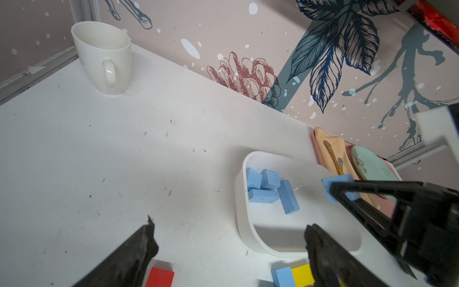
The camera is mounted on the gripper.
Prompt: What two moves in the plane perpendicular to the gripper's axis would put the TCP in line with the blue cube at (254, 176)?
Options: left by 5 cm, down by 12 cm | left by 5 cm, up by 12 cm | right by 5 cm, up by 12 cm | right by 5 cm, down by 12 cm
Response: right by 5 cm, down by 12 cm

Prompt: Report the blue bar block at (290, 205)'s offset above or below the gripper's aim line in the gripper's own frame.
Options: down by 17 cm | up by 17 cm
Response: down by 17 cm

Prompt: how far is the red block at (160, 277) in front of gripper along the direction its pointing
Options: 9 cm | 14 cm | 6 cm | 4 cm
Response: 4 cm

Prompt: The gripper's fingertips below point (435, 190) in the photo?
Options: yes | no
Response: yes

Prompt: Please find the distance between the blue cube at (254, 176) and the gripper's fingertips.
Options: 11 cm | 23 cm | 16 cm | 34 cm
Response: 23 cm

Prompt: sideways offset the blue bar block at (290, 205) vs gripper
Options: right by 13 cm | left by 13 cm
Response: right by 13 cm

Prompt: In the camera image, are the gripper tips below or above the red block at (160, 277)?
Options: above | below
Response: above

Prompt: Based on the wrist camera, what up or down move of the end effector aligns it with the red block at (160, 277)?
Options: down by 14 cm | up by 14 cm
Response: down by 14 cm

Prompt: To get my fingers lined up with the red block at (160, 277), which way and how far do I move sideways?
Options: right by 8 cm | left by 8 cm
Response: left by 8 cm

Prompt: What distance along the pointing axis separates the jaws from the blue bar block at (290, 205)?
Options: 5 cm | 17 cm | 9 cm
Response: 17 cm

